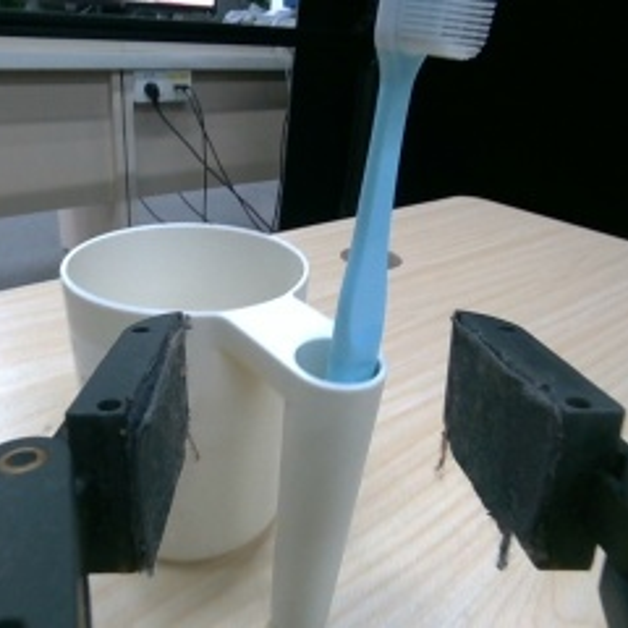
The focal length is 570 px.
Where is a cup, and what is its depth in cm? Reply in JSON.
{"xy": [283, 451], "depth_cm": 14.0}
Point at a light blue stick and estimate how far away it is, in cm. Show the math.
Position in the image: (362, 310)
Edges: (350, 380), (405, 53)
Apparent size = sqrt((405 - 350)^2 + (380 - 53)^2) = 332 px
Actual size: about 6.6 cm
Depth = focal length * actual size / apparent size = 570 * 6.6 / 332 = 11.3 cm
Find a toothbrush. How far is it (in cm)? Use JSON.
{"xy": [430, 30], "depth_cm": 9.8}
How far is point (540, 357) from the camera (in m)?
0.084
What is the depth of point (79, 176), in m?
1.481
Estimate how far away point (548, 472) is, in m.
0.072
